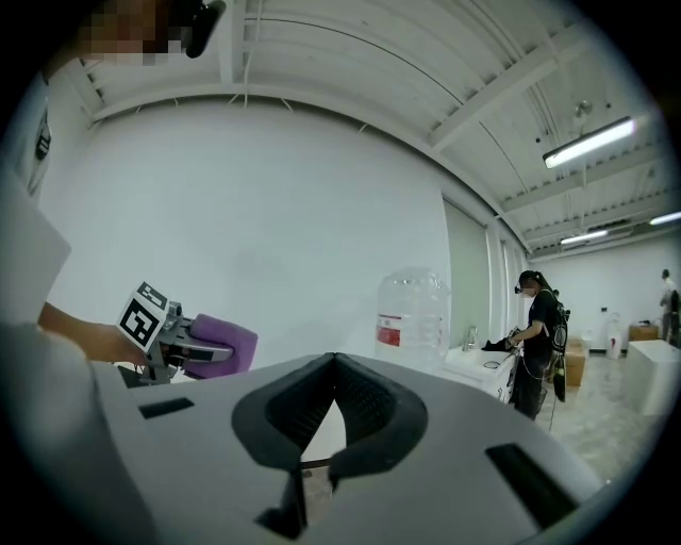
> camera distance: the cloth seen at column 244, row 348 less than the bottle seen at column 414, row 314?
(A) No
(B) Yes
B
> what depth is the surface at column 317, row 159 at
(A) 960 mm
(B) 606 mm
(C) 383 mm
A
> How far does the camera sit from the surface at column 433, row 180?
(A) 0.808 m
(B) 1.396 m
B
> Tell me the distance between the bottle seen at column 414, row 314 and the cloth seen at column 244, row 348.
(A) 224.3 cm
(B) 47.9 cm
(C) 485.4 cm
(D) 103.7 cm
B
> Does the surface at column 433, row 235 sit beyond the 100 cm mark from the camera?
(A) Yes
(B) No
A
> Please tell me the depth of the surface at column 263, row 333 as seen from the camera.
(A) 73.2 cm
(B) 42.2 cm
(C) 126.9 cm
A
